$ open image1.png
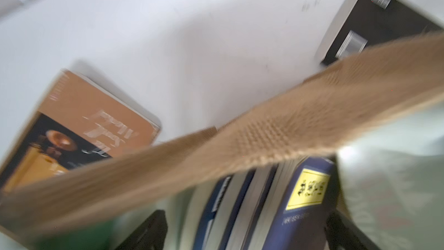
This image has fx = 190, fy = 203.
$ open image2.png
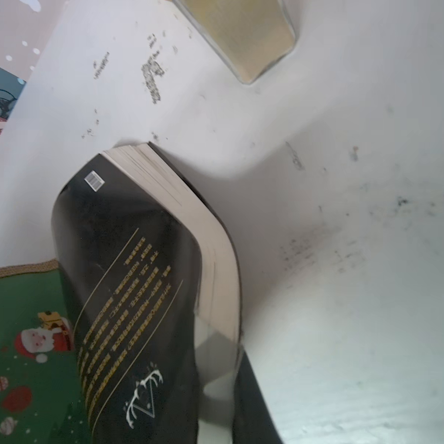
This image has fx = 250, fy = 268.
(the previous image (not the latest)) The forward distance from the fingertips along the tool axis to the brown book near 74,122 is 16.4 centimeters.
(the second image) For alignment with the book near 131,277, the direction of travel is left.
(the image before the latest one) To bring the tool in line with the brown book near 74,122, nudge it left.
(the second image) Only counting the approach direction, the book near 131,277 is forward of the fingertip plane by 5.2 centimeters.
